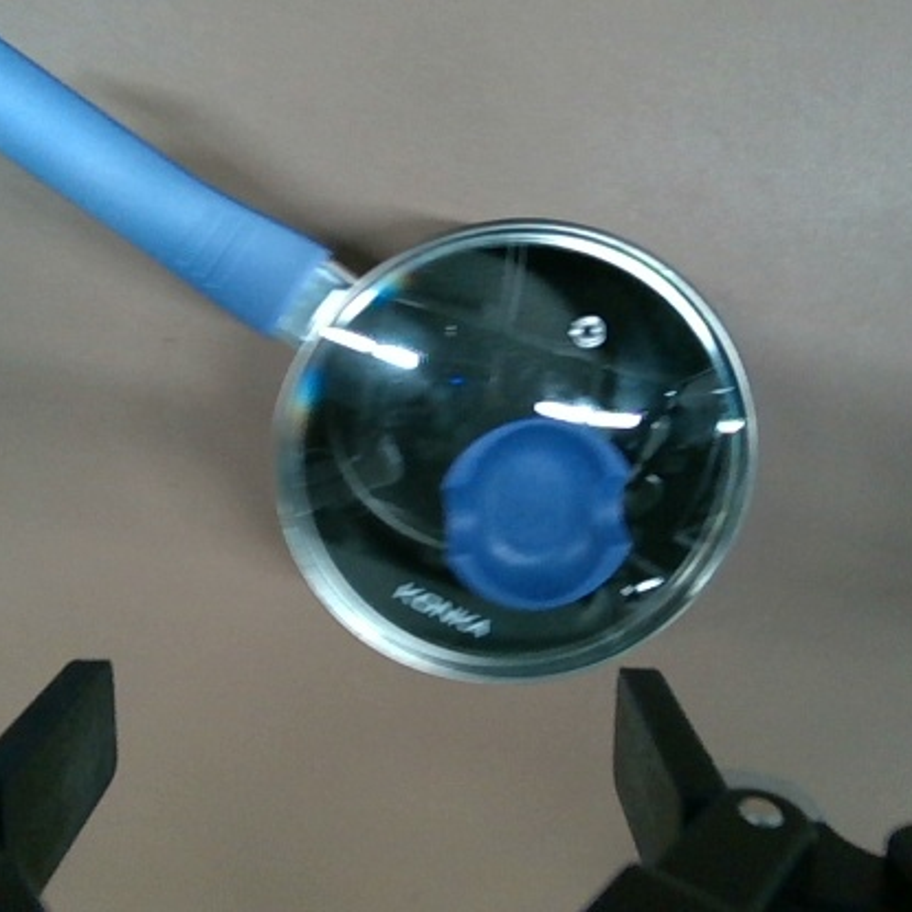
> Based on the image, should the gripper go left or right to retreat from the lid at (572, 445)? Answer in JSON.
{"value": "left"}
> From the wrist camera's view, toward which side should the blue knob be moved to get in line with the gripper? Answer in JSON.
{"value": "left"}
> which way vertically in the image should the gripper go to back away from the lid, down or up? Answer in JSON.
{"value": "down"}
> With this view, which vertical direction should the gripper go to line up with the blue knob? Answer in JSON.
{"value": "up"}
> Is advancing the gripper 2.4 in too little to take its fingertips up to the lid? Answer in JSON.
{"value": true}
